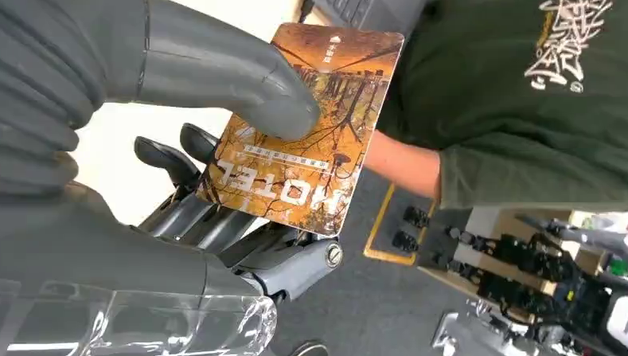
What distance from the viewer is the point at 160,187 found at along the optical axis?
341 mm

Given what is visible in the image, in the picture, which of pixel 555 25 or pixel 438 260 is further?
pixel 438 260

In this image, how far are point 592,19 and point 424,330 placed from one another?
9.189 ft

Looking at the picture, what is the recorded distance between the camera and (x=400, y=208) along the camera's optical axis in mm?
2026

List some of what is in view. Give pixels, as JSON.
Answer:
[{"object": "card", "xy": [316, 132]}]

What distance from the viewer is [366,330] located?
2.166m

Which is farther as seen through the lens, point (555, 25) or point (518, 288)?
point (518, 288)

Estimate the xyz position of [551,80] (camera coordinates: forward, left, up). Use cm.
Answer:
(47.9, -33.3, 13.6)

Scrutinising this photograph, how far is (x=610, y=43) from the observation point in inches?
17.81

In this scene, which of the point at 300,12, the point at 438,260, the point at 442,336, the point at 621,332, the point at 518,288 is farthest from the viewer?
the point at 442,336

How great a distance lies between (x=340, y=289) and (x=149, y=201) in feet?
5.423

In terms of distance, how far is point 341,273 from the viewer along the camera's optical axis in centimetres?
182.6

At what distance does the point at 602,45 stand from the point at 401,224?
1.700 metres

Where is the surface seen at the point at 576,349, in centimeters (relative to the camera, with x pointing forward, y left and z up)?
(151.1, -116.7, -76.1)

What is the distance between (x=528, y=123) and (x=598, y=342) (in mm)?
1445

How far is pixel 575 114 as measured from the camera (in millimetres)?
463

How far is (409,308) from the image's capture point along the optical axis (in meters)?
2.514

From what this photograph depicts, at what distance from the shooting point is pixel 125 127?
1.009 feet
